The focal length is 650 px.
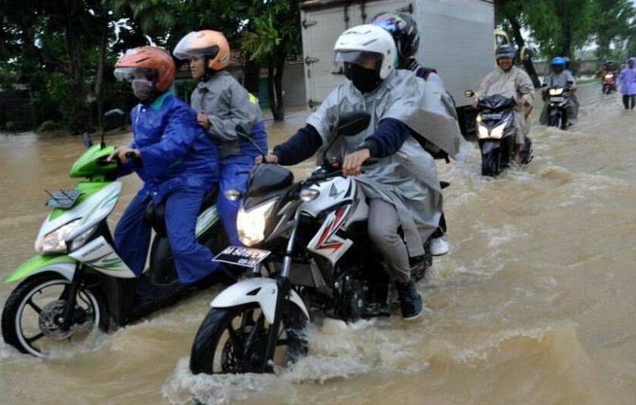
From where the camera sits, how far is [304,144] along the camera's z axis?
362 cm

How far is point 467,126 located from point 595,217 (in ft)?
27.3

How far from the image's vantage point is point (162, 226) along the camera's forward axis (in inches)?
170

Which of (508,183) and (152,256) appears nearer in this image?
(152,256)

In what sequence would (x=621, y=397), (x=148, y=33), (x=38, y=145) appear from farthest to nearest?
(x=38, y=145)
(x=148, y=33)
(x=621, y=397)

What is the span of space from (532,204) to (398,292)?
3.90 m

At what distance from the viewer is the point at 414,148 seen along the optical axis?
380cm

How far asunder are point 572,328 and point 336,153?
1712 millimetres

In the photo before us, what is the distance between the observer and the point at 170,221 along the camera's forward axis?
409cm

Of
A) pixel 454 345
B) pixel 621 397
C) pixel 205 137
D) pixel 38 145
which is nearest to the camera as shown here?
pixel 621 397

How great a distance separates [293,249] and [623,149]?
9.28 m

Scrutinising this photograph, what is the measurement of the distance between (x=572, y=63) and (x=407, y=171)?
47344 millimetres

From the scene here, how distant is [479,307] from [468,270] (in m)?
0.86

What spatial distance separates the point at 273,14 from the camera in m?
16.4

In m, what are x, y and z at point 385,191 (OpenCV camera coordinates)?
(0.38, -0.06, 3.66)

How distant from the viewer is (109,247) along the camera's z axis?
12.8 feet

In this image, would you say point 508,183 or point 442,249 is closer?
point 442,249

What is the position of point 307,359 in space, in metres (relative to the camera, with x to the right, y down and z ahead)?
(-0.05, 0.80, 3.33)

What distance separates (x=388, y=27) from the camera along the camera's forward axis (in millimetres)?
4723

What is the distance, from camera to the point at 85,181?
414 centimetres

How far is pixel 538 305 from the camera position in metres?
4.30

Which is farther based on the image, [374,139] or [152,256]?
[152,256]

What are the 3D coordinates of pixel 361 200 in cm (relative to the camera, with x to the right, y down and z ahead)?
(24, -1, 357)
